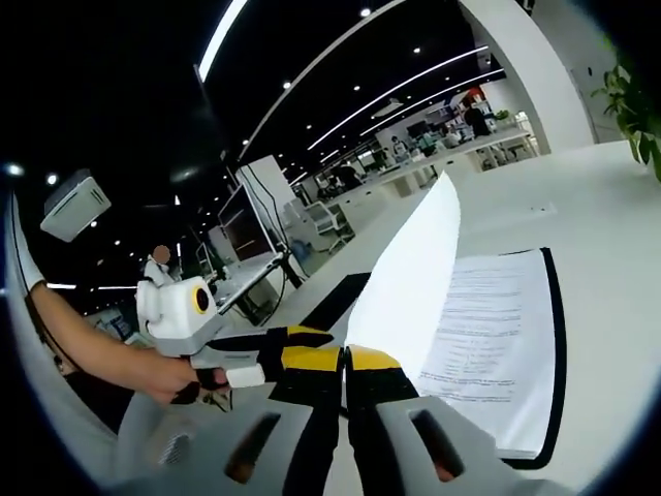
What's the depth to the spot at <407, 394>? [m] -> 0.064 m
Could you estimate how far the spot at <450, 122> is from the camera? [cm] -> 377.0 cm
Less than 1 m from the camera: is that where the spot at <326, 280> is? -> Yes
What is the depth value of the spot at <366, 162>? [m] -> 5.567 m
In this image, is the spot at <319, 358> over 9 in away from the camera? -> No
